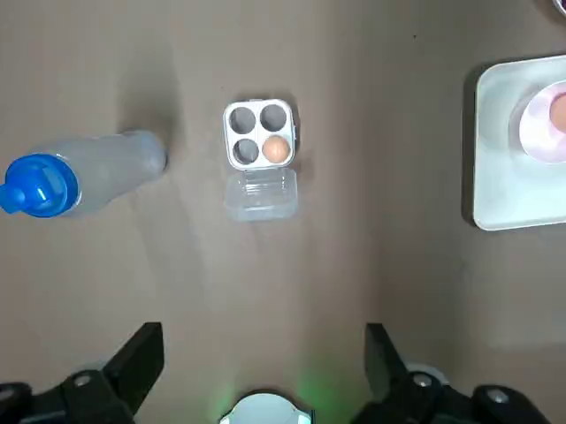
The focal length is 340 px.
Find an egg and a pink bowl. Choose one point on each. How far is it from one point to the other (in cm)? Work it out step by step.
Egg: pixel (276, 149), depth ≈ 51.3 cm
Pink bowl: pixel (543, 141), depth ≈ 53.9 cm
Gap in the image plane ≈ 42.3 cm
Depth gap = 53.9 - 51.3 = 2.6 cm
Total distance = √(gap in the image plane² + depth gap²) = √(42.3² + 2.6²) = 42.4 cm
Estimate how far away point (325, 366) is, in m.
0.68
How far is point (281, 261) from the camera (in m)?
0.62
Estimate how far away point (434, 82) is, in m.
0.53
